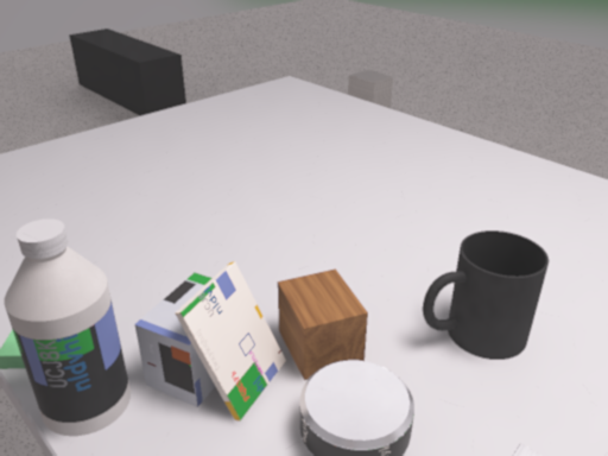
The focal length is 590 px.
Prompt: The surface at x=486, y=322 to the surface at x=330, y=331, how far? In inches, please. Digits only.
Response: 5.3

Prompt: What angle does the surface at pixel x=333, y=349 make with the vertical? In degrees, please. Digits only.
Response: 0

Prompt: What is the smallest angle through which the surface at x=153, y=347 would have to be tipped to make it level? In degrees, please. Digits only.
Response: 90

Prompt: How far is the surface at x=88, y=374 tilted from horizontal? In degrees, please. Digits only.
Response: 90

